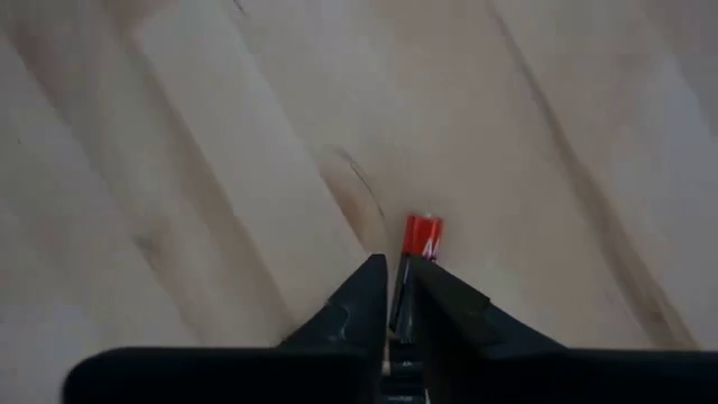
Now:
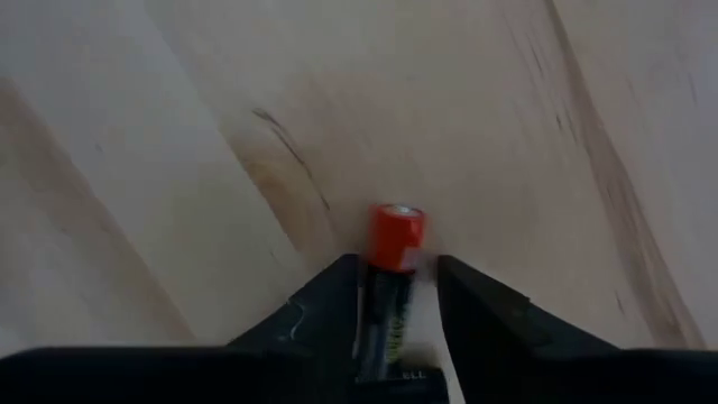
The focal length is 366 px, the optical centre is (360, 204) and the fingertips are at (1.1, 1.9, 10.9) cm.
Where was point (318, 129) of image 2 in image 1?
[378, 161]
